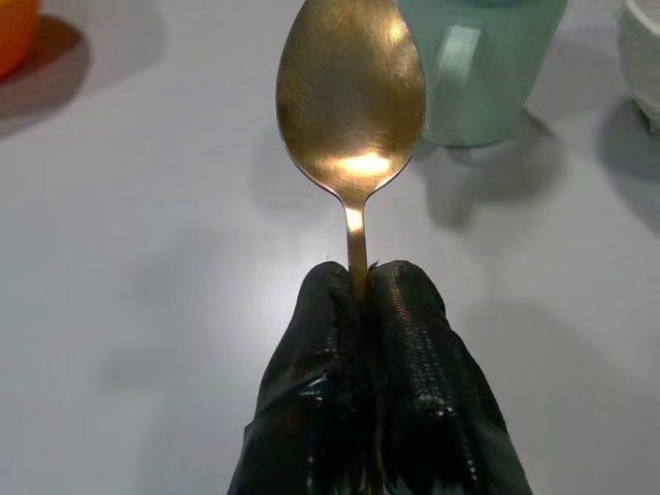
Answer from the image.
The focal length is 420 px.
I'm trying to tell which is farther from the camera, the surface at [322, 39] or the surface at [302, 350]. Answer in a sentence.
Between the surface at [322, 39] and the surface at [302, 350], the object deeper in the scene is the surface at [322, 39].
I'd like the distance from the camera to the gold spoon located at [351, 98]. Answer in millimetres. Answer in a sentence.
From where the picture was taken, the gold spoon located at [351, 98] is about 117 millimetres away.
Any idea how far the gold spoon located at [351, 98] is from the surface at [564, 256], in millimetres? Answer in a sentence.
The straight-line distance between the gold spoon located at [351, 98] and the surface at [564, 256] is 117 millimetres.
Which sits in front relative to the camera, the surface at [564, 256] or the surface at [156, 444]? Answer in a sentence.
In the depth comparison of the surface at [564, 256] and the surface at [156, 444], the closer one is the surface at [156, 444].
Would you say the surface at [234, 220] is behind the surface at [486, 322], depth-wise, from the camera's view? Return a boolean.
true
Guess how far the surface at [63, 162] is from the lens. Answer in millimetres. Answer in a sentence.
Along the camera's viewing axis, the surface at [63, 162] is 220 millimetres out.
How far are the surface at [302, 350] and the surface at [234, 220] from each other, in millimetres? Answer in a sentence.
Taking depth into account, the surface at [302, 350] and the surface at [234, 220] are 134 millimetres apart.
